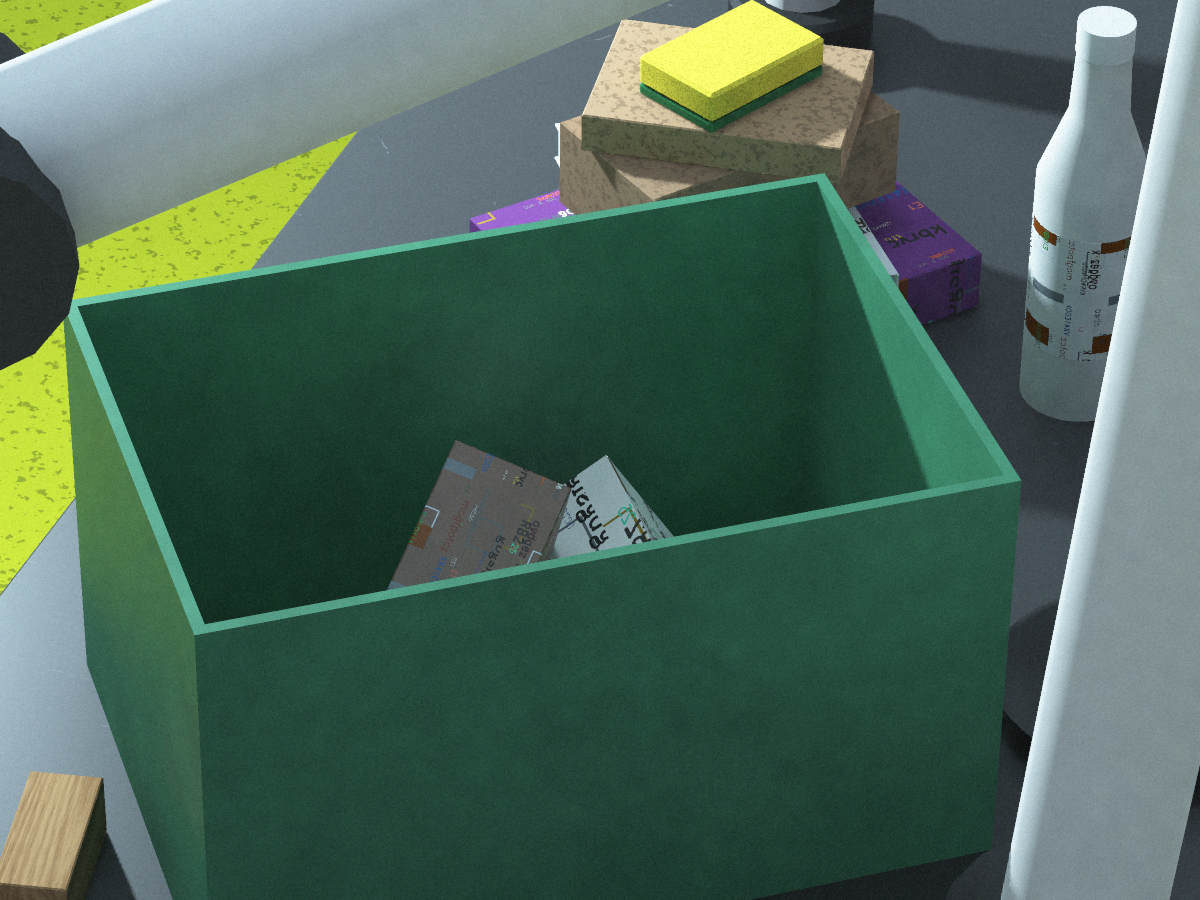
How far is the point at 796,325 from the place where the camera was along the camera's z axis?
2.381 metres

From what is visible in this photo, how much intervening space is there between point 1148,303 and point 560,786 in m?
0.456

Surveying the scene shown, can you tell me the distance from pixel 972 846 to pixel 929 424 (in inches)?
8.04

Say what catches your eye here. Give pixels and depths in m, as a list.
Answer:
- sponge (731, 65): 2.532 m

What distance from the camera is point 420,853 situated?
2.160 meters

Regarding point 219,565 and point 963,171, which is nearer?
point 219,565

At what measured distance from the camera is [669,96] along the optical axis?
8.319 feet

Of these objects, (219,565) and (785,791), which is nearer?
(785,791)

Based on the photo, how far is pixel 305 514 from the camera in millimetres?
2355

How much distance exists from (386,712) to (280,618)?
7.8 centimetres

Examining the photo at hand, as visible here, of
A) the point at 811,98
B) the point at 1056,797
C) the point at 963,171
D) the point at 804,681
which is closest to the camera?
the point at 1056,797

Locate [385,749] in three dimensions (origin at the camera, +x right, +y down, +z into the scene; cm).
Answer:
(-9.5, 13.3, 211.7)

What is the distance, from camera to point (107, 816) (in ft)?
7.494

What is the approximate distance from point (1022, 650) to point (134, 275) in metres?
1.944

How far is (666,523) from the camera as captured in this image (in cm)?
243.0

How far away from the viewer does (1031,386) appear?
8.371 ft

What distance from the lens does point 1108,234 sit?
247.7 centimetres

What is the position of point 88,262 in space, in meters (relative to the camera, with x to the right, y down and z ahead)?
(-0.450, -0.165, 4.209)
